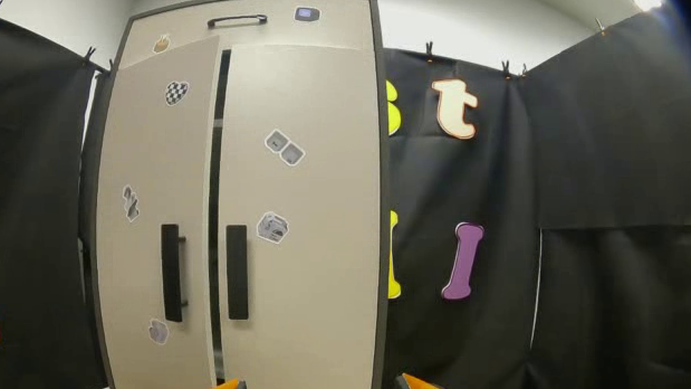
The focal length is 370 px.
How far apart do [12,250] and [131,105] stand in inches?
26.79

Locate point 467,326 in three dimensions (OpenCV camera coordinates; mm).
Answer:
(441, 496, 1162)

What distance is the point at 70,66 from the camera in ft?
3.308

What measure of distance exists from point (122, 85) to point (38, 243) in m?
0.674

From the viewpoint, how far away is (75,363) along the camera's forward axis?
0.859 m

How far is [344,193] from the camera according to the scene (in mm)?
536

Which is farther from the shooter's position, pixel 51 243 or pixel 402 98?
pixel 402 98

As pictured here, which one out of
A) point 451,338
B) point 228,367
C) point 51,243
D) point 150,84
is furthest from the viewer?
point 451,338

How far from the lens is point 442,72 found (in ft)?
4.473

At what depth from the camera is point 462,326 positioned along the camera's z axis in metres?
1.159

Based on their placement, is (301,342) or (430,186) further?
(430,186)

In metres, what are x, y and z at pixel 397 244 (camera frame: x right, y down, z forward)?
(0.169, 0.172, 1.155)

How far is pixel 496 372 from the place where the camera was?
3.759ft

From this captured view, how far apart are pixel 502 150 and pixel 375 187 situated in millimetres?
1012

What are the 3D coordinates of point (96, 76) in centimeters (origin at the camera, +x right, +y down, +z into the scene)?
(-91.2, -58.9, 112.8)

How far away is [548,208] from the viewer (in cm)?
126.7

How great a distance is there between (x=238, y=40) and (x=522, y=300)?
1287mm

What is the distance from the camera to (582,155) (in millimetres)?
1116

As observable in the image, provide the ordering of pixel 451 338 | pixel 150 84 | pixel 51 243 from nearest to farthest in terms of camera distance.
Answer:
1. pixel 150 84
2. pixel 51 243
3. pixel 451 338

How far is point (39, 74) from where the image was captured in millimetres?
873

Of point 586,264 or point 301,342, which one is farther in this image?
point 586,264

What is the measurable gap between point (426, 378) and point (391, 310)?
0.326 m

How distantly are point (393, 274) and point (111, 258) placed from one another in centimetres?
82.6
